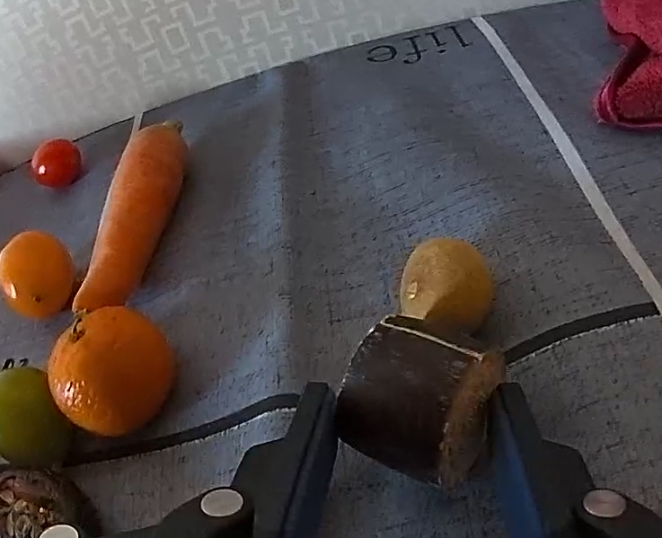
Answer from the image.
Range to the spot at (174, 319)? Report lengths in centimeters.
The spot at (174, 319) sits about 18.4 centimeters away.

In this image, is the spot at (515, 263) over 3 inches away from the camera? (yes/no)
yes

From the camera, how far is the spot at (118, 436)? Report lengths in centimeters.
Roughly 16.1 centimeters from the viewpoint.

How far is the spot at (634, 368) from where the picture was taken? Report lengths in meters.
Approximately 0.122 meters.

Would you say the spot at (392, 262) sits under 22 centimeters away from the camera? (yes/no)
yes

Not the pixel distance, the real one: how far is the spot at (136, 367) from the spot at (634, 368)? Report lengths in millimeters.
They're about 133 millimeters apart.

